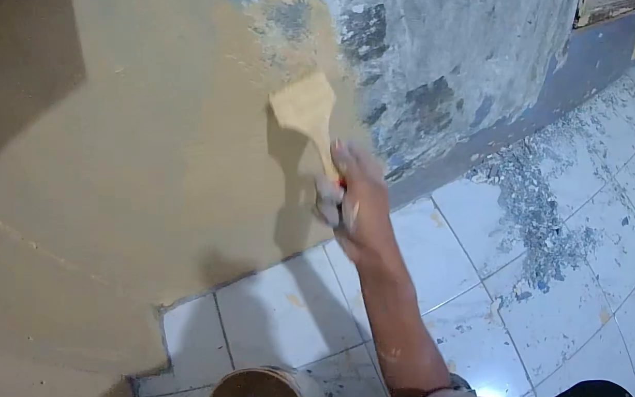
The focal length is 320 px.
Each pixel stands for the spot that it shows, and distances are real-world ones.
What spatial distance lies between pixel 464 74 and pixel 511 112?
0.882 ft

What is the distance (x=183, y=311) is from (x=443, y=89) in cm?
77.4

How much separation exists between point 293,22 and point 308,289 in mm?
563

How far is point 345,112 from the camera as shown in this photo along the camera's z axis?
17.55 inches

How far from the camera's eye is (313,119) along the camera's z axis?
356 millimetres

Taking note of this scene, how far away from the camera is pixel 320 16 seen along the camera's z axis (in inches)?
12.25

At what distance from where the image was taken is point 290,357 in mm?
643

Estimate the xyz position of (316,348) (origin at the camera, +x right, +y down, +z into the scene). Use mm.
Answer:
(3, 326, 639)

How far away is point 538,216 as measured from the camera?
666 millimetres

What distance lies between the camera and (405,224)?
0.754m

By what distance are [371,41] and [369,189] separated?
0.649ft

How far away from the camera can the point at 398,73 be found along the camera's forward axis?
424mm

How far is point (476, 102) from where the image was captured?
21.82 inches

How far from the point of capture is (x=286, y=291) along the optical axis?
0.720m

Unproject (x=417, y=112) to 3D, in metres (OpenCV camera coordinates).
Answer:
(0.171, -0.144, 0.508)

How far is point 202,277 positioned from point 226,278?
0.198ft

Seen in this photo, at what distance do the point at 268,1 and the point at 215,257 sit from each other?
1.772 ft

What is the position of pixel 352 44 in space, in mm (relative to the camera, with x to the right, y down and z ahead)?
(46, -187, 357)
